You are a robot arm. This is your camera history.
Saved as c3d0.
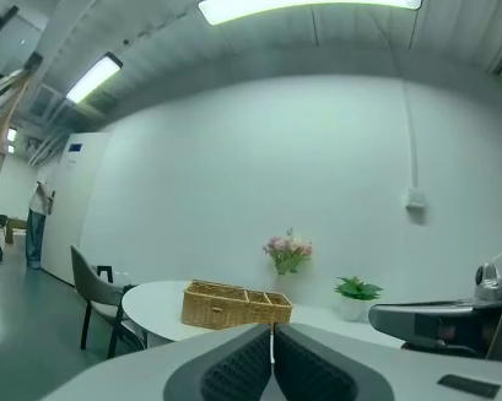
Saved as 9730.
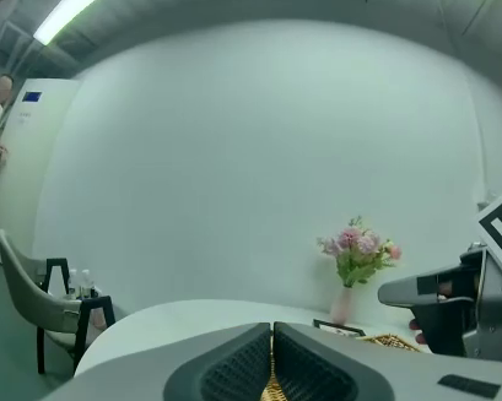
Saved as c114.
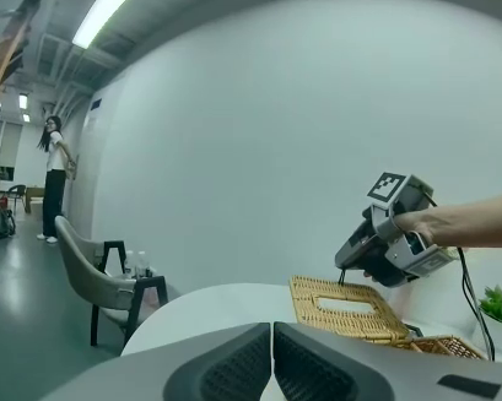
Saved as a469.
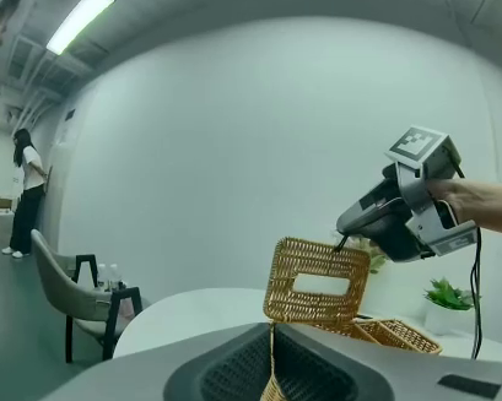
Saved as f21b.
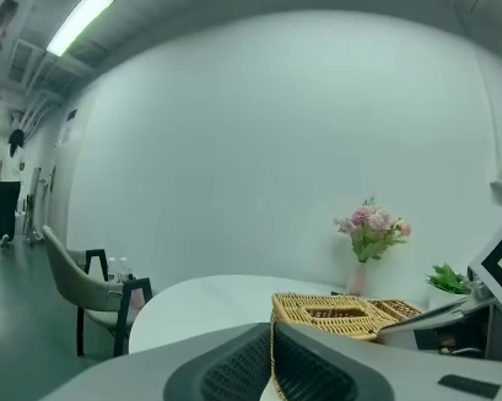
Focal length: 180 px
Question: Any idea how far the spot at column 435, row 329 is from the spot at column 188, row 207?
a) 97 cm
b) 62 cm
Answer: a

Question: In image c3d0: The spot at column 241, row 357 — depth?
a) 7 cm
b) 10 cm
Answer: a

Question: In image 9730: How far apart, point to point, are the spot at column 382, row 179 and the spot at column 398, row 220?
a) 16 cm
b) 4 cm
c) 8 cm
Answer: a

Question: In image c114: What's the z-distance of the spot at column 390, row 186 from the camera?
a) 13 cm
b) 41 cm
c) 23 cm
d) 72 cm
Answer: c

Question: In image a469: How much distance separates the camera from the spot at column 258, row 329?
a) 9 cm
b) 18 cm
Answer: a

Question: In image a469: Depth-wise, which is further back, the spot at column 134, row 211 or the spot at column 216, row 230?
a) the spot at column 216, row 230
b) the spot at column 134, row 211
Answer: b

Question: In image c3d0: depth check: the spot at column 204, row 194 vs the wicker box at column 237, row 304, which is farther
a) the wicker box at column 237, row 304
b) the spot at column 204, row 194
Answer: b

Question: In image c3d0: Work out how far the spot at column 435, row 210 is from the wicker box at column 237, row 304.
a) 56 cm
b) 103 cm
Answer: b

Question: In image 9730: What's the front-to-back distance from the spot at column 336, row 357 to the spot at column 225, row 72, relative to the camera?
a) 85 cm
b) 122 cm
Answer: a

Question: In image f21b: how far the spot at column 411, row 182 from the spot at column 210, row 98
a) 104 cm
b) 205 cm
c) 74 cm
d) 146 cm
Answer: a

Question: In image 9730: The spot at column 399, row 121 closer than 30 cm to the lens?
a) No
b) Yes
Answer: a

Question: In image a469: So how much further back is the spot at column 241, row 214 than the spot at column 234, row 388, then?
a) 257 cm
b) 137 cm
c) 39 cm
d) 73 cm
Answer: d

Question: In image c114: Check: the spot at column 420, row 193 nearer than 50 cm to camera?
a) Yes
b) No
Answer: a

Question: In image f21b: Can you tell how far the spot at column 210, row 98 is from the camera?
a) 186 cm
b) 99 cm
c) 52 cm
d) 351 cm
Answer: b

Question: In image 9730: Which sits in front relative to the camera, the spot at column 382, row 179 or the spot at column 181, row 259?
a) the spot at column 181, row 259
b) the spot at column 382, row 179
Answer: b

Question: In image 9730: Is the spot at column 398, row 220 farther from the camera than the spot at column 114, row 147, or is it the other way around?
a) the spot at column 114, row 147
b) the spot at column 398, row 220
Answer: a

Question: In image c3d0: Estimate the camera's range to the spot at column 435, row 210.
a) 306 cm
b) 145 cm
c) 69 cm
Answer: c

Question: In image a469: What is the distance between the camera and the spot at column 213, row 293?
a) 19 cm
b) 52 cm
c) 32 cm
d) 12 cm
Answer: b

